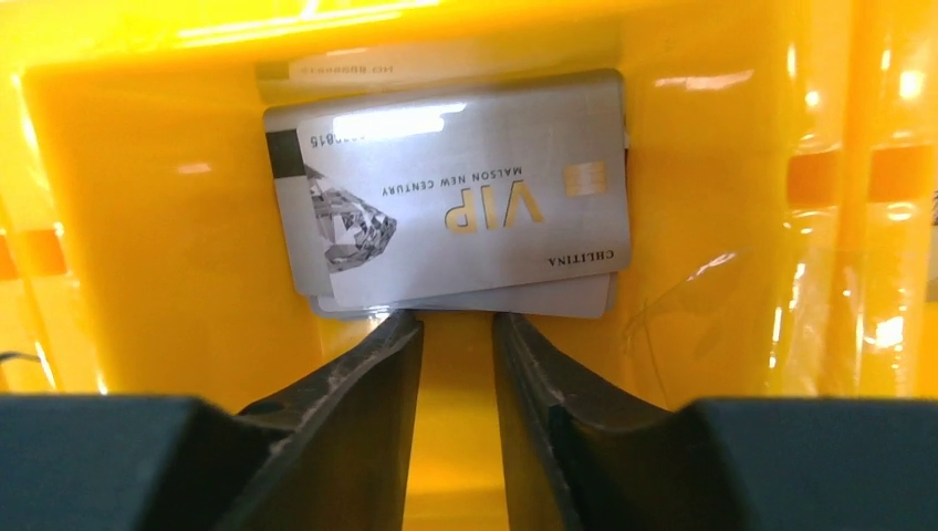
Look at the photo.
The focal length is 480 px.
(1) What's the grasp width for the silvery grey credit card seen at (467,181)? Report lengths in m. Number only.
Solution: 0.055
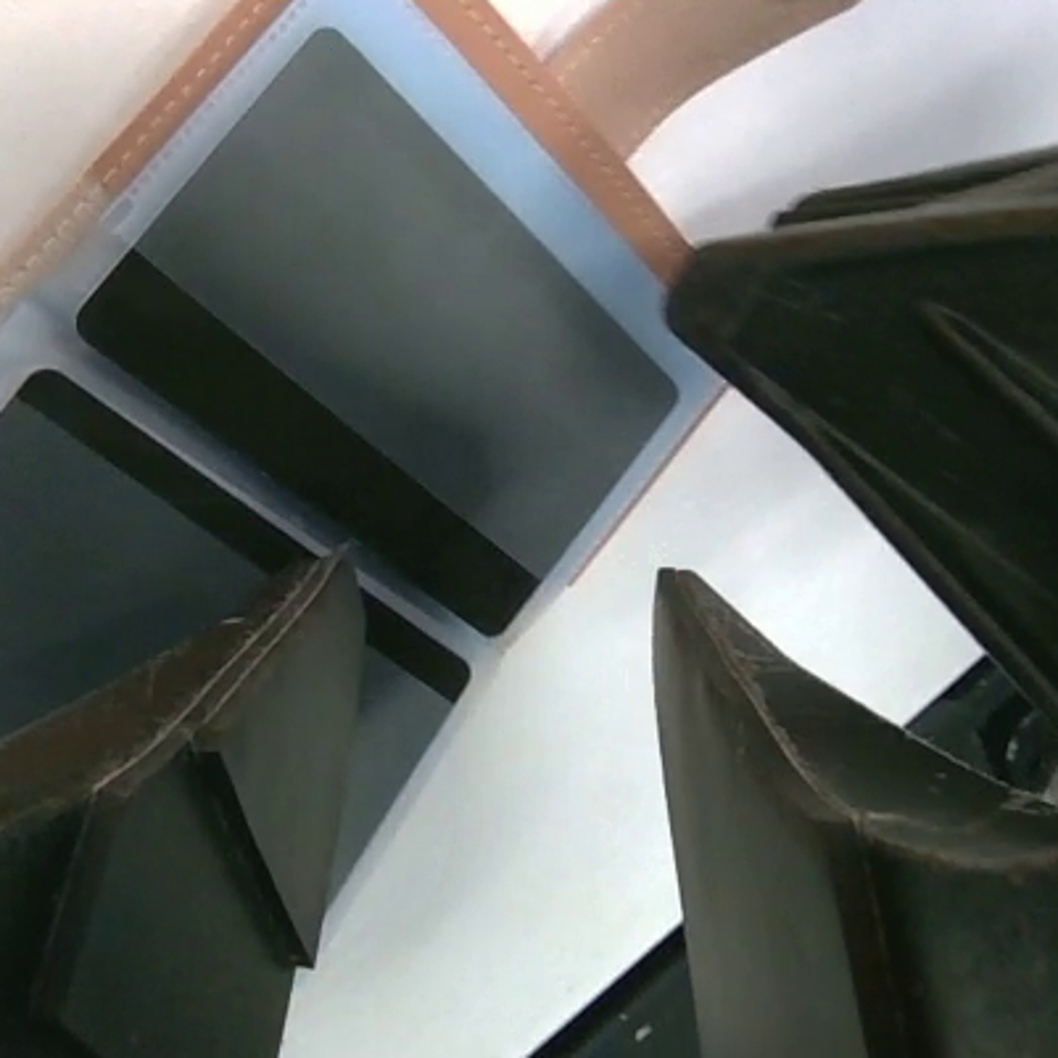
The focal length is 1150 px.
(2) What's the grasp width for the dark rectangle seen at (339,302)? Report lengths in m. Number only.
Solution: 0.059
